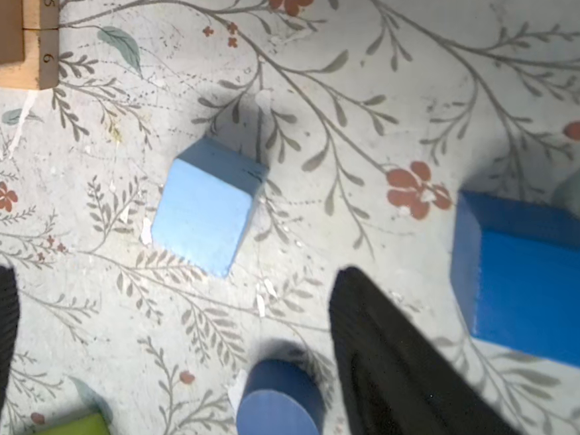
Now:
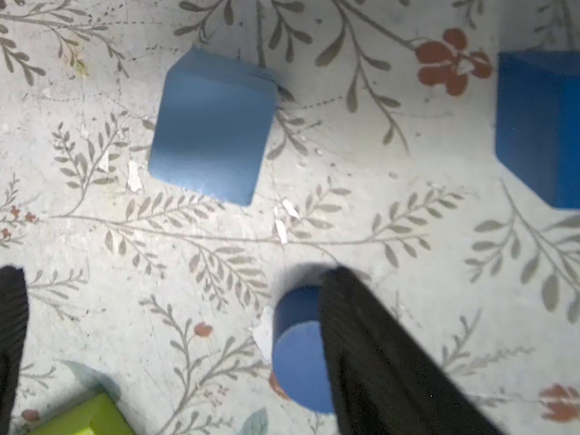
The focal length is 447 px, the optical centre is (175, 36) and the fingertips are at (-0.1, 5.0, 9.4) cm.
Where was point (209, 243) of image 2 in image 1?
[200, 302]
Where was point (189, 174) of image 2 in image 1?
[181, 243]
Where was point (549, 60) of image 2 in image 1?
[483, 210]
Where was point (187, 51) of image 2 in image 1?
[200, 138]
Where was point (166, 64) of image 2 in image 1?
[182, 145]
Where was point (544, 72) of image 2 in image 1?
[476, 220]
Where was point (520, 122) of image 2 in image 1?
[462, 256]
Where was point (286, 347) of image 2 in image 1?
[250, 409]
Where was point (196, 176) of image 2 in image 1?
[186, 245]
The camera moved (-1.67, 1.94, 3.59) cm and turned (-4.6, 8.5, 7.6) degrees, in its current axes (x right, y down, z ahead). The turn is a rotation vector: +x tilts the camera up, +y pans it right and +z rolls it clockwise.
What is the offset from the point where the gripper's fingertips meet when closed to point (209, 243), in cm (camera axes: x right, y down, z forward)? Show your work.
In image 1: (200, 302)
Lens distortion: small
Corrected for the turn = (200, 302) rotated by (4.6, -8.5, -7.6) degrees = (165, 254)
Parallax in x = 165 - 209 = -44 px
Pixels from centre = 165 - 175 = -10 px
Depth = (focal length · move right - pixels from centre · move ahead) / parallax = (447 · (-1.67) - (-10) · 3.59) / (-44) = (-746.49 - (-35.9)) / (-44) = -710.59 / (-44) = 16.1 cm
Right of the camera ≈ 1.2 cm
Down from the camera ≈ 7.0 cm
From the fingertips = (right, down, depth) - fingertips = (1.2, 7.0, 16.1) - (-0.1, 5.0, 9.4) = (1.3, 2.0, 6.7) cm
Would the fingertips close on that exact spot? no
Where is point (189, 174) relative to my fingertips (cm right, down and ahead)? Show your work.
In image 1: (181, 243)
Lens distortion: small
Corrected for the turn = (181, 243) rotated by (4.6, -8.5, -7.6) degrees = (140, 204)
Parallax in x = 140 - 189 = -49 px
Pixels from centre = 140 - 175 = -35 px
Depth = (focal length · move right - pixels from centre · move ahead) / parallax = (447 · (-1.67) - (-35) · 3.59) / (-49) = (-746.49 - (-125.65)) / (-49) = -620.84 / (-49) = 12.7 cm
Right of the camera ≈ 0.4 cm
Down from the camera ≈ 3.7 cm
From the fingertips = (right, down, depth) - fingertips = (0.4, 3.7, 12.7) - (-0.1, 5.0, 9.4) = (0.5, -1.3, 3.3) cm
Would the fingertips close on that exact spot? no
